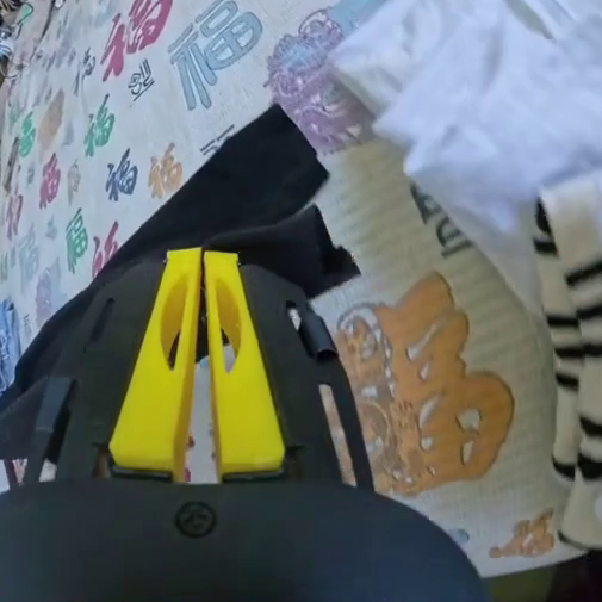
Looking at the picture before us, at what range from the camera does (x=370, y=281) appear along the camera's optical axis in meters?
0.264

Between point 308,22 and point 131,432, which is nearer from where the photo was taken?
point 131,432

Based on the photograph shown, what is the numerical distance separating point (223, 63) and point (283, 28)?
0.273ft

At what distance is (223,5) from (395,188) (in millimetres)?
333

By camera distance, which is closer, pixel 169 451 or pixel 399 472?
pixel 169 451

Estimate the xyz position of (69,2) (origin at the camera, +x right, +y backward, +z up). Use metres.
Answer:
(-0.641, -0.588, 0.918)

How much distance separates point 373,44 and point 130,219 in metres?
0.358

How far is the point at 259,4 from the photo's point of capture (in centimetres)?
29.3

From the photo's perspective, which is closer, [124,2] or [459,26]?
[459,26]

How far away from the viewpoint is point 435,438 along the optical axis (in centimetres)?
24.3

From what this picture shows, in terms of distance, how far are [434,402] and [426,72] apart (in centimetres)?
21.4

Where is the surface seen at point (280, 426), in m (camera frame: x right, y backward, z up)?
(-0.003, -0.070, -0.026)

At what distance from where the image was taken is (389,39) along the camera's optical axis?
0.588 ft

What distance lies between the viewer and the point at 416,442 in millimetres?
249

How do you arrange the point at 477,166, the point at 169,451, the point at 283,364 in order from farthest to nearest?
the point at 477,166 > the point at 283,364 > the point at 169,451

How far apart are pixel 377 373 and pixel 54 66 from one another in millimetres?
1050

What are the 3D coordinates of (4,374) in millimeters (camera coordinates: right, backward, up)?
(-698, -589, -208)

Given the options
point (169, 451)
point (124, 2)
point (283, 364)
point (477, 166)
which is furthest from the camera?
point (124, 2)

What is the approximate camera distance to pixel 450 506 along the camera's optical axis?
0.235 m

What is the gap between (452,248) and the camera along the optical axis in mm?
237

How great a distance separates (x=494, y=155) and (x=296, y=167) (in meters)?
0.184

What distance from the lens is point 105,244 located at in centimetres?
42.6

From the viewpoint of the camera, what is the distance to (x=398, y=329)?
255 mm
